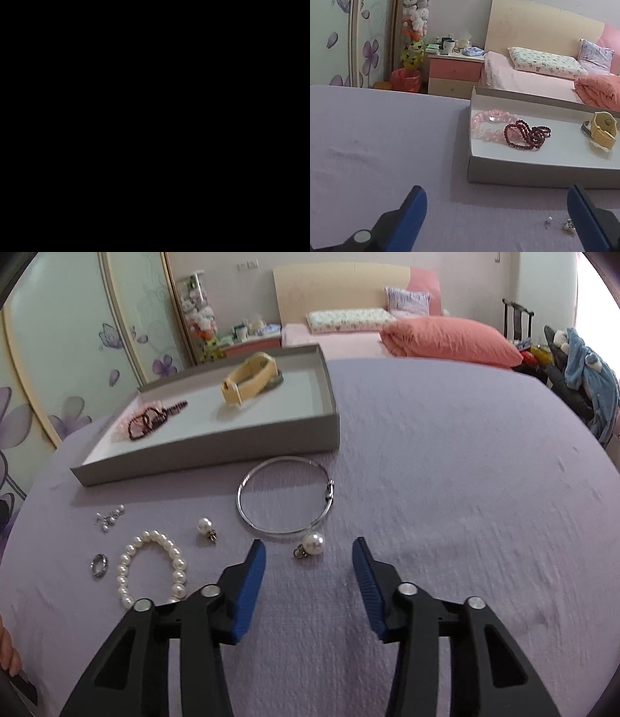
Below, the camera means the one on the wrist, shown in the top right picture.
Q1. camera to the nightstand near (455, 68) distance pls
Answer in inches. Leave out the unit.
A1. 75.9

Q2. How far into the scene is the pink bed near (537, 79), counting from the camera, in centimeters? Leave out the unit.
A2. 165.5

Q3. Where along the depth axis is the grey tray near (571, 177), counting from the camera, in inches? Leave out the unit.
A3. 9.5

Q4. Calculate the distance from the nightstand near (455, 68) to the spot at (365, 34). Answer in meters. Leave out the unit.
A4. 0.794

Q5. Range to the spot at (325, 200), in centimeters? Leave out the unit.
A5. 19.9

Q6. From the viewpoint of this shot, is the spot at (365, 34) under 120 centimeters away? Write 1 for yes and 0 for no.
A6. 0

